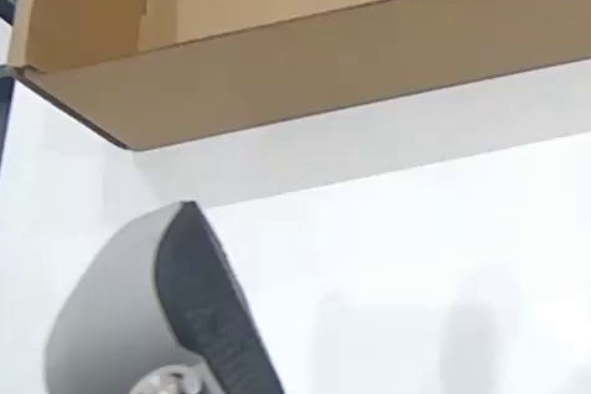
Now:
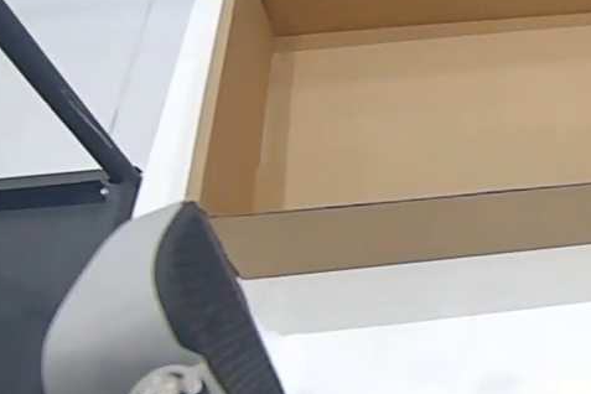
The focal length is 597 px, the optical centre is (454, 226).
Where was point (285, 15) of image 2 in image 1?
out of view
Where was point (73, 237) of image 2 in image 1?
hidden
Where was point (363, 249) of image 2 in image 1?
[261, 99]
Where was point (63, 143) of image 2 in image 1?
hidden
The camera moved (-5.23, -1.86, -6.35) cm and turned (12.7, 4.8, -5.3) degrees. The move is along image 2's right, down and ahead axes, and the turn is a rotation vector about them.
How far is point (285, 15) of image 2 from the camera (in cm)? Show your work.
Same point in image 1: out of view, so can't triangulate
Depth by eye ≈ 41.0 cm
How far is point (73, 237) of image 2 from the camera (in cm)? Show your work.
Same point in image 1: hidden, so can't triangulate
Depth by eye ≈ 49.9 cm
